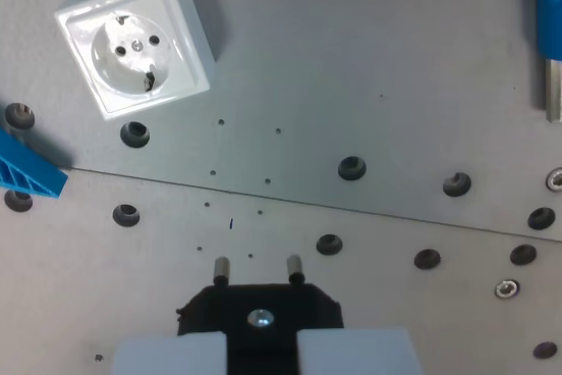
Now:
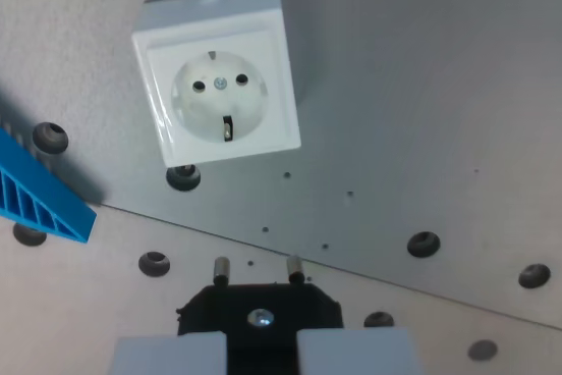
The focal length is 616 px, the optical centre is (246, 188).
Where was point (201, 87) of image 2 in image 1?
[122, 51]
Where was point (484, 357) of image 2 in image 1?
[430, 265]
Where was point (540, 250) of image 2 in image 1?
[455, 160]
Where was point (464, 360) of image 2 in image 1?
[411, 270]
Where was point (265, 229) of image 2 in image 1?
[212, 172]
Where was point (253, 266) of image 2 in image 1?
[209, 207]
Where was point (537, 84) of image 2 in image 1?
[415, 11]
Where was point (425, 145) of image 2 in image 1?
[332, 79]
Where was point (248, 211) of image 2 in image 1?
[195, 158]
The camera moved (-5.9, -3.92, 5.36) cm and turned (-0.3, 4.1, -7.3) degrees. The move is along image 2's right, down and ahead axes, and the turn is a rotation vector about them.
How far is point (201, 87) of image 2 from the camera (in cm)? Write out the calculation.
In image 1: (122, 51)
Lens distortion: small
With the camera's turn undone = (122, 51) rotated by (0.3, -4.1, 7.3) degrees = (94, 28)
Disparity in x = 94 - 201 = -107 px
Pixels from centre = 94 - 246 = -152 px
Depth = (focal length * move right - pixels from centre * move ahead) / disparity = (616 * (-5.9) - (-152) * 5.36) / (-107) = (-3634.4 - (-814.72)) / (-107) = -2819.68 / (-107) = 26.4 cm
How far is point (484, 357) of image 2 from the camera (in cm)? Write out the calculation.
In image 1: (430, 265)
Lens distortion: small
With the camera's turn undone = (430, 265) rotated by (0.3, -4.1, 7.3) degrees = (372, 280)
Disparity in x = 372 - 484 = -112 px
Pixels from centre = 372 - 246 = 126 px
Depth = (focal length * move right - pixels from centre * move ahead) / disparity = (616 * (-5.9) - 126 * 5.36) / (-112) = (-3634.4 - 675.36) / (-112) = -4309.76 / (-112) = 38.5 cm
